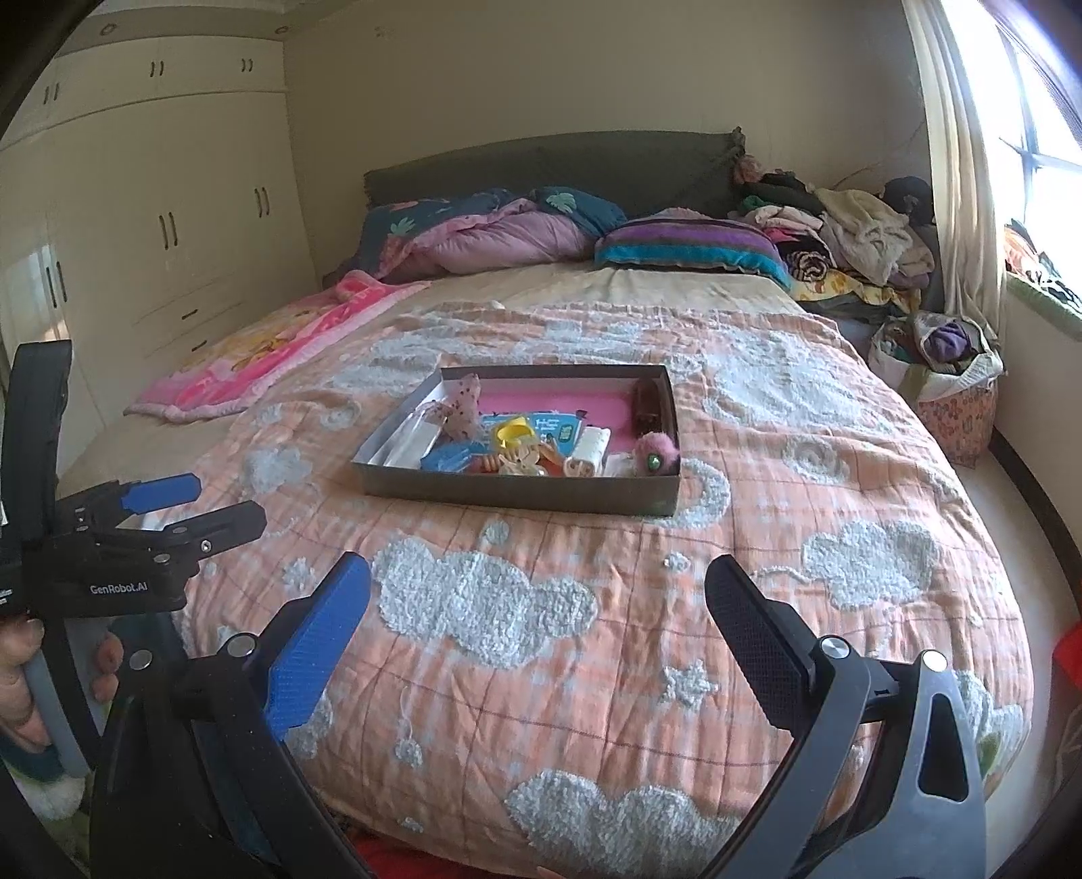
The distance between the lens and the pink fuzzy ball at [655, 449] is 32.6 cm.
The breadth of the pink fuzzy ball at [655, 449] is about 3.8 cm.
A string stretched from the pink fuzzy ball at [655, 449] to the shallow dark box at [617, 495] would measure 4.8 cm.
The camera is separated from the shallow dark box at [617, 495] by 32.3 cm.
